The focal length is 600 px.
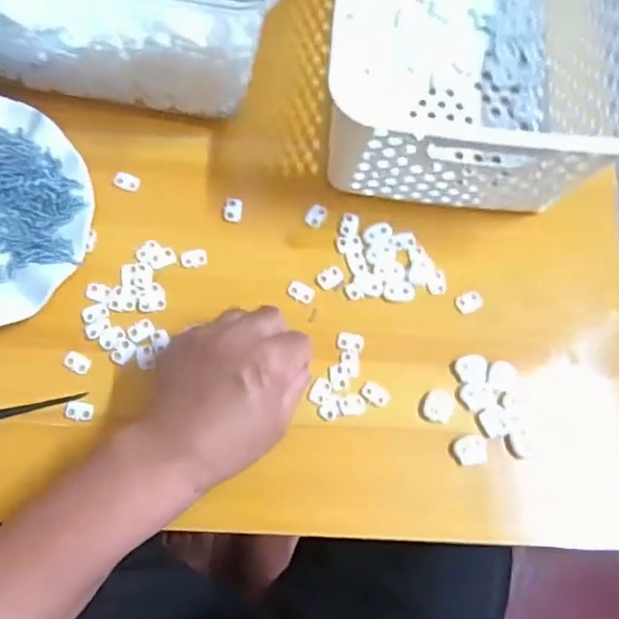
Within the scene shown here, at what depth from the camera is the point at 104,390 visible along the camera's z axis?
0.408 metres

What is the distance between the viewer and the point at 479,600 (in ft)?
1.568

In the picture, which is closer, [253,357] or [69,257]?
[253,357]

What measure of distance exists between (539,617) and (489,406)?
0.786 meters

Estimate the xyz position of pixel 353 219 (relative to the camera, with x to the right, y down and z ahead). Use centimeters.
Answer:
(3.0, -6.7, 47.4)

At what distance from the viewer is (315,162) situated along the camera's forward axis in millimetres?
488

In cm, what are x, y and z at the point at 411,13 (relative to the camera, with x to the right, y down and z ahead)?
(7.9, -23.9, 52.9)

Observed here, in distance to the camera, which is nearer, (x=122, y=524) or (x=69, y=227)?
(x=122, y=524)

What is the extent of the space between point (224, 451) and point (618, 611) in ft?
3.000

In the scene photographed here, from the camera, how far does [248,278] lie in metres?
0.450

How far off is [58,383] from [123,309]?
70 millimetres

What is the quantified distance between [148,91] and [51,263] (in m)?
0.147

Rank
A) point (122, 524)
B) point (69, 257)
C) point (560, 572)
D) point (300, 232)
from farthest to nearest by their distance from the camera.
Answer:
point (560, 572), point (300, 232), point (69, 257), point (122, 524)

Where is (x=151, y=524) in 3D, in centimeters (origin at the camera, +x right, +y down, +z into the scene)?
(-9.0, 12.2, 32.3)

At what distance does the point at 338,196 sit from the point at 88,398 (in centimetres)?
24.3

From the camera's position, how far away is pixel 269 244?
461 mm

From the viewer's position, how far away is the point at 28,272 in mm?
420

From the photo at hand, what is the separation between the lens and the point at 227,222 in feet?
1.516

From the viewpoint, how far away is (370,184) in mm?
459

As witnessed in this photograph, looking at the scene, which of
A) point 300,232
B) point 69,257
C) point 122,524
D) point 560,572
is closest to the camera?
point 122,524

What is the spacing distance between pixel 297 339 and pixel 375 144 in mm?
137

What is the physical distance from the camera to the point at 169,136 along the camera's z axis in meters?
0.490

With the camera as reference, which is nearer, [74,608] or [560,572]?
[74,608]
